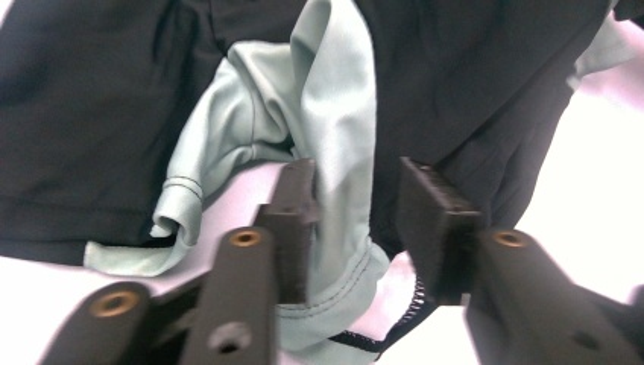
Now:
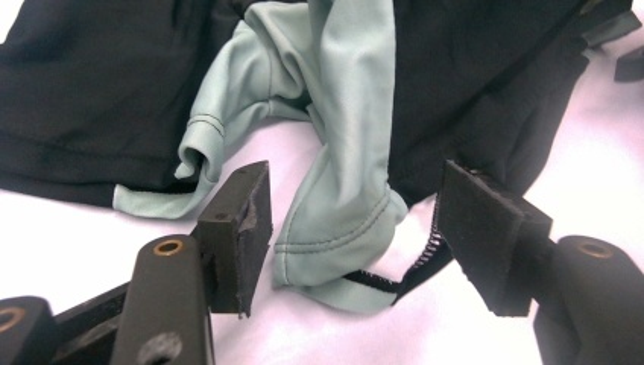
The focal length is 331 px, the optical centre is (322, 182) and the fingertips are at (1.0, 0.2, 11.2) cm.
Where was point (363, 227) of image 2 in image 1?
[343, 291]
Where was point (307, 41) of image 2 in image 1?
[291, 83]
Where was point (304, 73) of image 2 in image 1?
[287, 119]
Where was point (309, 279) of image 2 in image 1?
[291, 344]
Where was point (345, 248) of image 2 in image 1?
[325, 314]
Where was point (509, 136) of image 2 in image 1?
[494, 177]
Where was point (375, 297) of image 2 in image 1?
[359, 357]
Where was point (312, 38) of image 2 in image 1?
[295, 82]
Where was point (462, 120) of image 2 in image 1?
[447, 169]
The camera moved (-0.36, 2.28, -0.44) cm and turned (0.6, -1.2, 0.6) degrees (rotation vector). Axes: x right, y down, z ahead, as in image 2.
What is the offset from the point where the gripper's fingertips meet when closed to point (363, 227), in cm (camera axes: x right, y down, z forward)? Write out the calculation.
Same point in image 1: (343, 291)
Lens distortion: small
Without the rotation = (343, 291) rotated by (-0.6, 1.2, -0.6) degrees = (351, 295)
Parallax in y = 295 − 227 = 68 px
Pixels from centre = 295 − 182 = 113 px
Depth = (focal length × move down − pixels from centre × move ahead) / parallax = (331 × 2.28 − 113 × (-0.44)) / 68 = (754.68 − (-49.72)) / 68 = 804.4 / 68 = 11.8 cm
Right of the camera = (x − centre x) × depth / focal length = (363 − 322) × 11.8 / 331 = 1.5 cm
Down from the camera = (y − centre y) × depth / focal length = (227 − 182) × 11.8 / 331 = 1.6 cm
From the fingertips = (right, down, depth) − fingertips = (1.5, 1.6, 11.8) − (1.0, 0.2, 11.2) = (0.5, 1.4, 0.6) cm
Would closing now pinch that exact spot? maybe
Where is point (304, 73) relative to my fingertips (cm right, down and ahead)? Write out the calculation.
Same point in image 1: (287, 119)
Lens distortion: small
Without the rotation = (287, 119) rotated by (-0.6, 1.2, -0.6) degrees = (293, 123)
Parallax in y = 123 − 73 = 50 px
Pixels from centre = 123 − 182 = -59 px
Depth = (focal length × move down − pixels from centre × move ahead) / parallax = (331 × 2.28 − (-59) × (-0.44)) / 50 = (754.68 − 25.96) / 50 = 728.72 / 50 = 14.6 cm
Right of the camera = (x − centre x) × depth / focal length = (304 − 322) × 14.6 / 331 = -0.8 cm
Down from the camera = (y − centre y) × depth / focal length = (73 − 182) × 14.6 / 331 = -4.8 cm
From the fingertips = (right, down, depth) − fingertips = (-0.8, -4.8, 14.6) − (1.0, 0.2, 11.2) = (-1.8, -5.0, 3.4) cm
Would closing now pinch that exact spot? no
